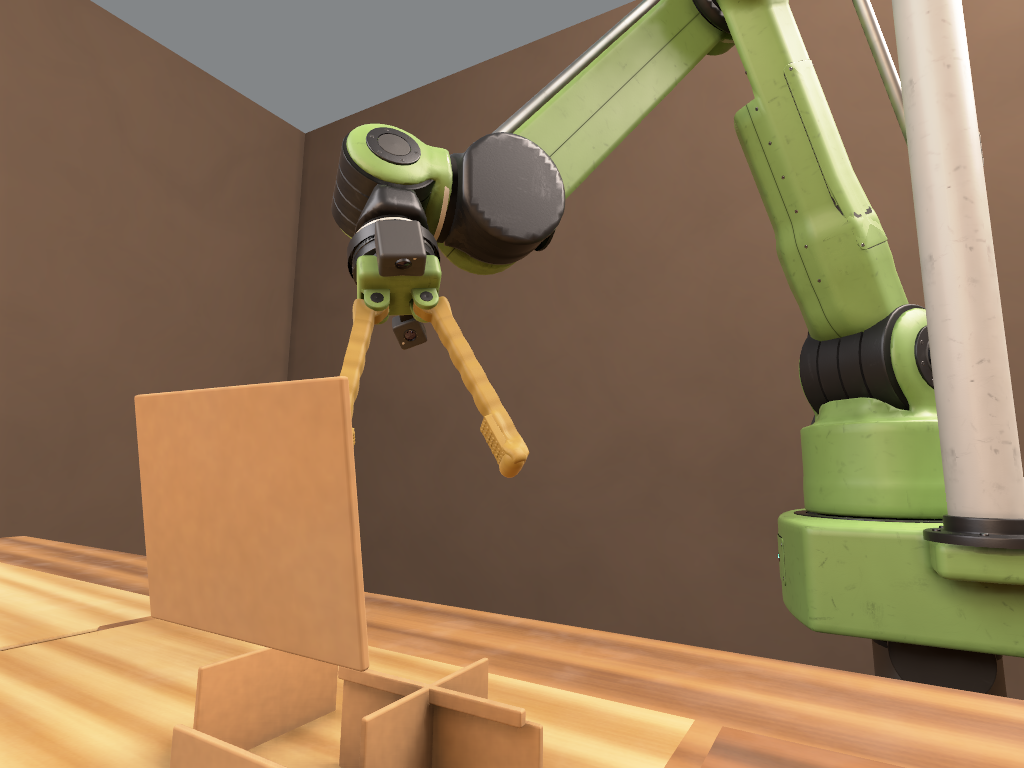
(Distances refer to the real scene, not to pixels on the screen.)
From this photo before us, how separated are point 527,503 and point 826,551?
171.0 centimetres

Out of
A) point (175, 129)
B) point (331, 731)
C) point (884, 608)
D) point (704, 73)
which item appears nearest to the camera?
point (331, 731)

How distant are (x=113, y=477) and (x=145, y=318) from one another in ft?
2.162

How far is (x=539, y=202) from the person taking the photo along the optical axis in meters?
0.490

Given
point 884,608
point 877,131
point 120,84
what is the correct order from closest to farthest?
point 884,608, point 877,131, point 120,84

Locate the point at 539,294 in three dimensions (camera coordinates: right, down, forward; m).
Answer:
(0.110, -0.357, 2.315)

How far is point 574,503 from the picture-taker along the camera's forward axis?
212.1 cm

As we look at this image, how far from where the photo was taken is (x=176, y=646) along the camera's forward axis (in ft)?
1.370

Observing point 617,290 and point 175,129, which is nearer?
point 617,290

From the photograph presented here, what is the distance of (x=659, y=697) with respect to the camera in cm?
33.8

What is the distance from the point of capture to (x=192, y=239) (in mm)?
2623

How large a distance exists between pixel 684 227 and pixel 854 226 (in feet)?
4.803

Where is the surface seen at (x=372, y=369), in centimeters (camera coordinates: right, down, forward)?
(-65.5, -6.8, 272.2)

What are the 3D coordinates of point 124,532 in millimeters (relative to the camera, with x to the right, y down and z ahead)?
(-1543, 591, 2308)

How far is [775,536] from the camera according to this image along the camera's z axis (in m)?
1.775

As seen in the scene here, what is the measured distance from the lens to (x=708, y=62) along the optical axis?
82.11 inches

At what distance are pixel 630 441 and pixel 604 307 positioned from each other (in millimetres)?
508

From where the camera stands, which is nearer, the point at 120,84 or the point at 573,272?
the point at 573,272

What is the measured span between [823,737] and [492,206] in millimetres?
407

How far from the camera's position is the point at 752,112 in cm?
68.1

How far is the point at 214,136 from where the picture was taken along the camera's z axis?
2.746m

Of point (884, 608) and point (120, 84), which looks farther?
point (120, 84)

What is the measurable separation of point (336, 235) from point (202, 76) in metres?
0.909
